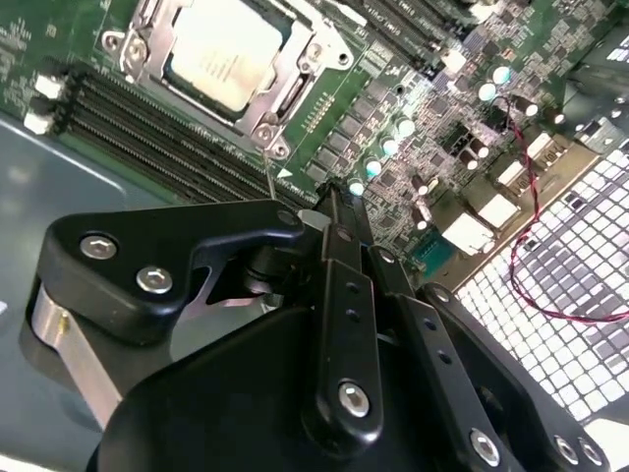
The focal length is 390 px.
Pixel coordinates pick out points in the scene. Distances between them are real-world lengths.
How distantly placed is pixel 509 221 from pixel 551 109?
0.196 feet

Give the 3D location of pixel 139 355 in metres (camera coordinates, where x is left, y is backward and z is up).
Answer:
(0.032, -0.071, -0.022)

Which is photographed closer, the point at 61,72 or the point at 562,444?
the point at 562,444

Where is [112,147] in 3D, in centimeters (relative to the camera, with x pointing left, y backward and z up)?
(10.8, -20.8, 4.6)

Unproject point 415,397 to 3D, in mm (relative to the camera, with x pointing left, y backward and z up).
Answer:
(-21, -79, -34)

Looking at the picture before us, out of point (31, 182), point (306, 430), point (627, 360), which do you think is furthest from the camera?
point (31, 182)

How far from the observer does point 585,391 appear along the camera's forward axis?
13.3cm

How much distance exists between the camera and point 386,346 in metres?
0.092

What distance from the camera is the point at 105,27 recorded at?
18.0cm

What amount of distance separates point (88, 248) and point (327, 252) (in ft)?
0.192

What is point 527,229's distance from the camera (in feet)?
0.630

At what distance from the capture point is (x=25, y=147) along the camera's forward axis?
19.4cm

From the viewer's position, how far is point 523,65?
0.189m

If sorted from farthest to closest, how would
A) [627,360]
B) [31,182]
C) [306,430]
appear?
1. [31,182]
2. [627,360]
3. [306,430]

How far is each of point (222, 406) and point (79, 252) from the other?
0.039 metres

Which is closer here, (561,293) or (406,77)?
(561,293)

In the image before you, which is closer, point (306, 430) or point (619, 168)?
point (306, 430)

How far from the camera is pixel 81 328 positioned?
7.0 cm

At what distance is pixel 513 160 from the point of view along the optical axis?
20.0 centimetres

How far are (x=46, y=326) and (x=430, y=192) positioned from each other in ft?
0.636

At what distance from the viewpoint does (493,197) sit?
0.195m

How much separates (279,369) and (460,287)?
16.4 cm

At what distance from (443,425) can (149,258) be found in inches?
2.51
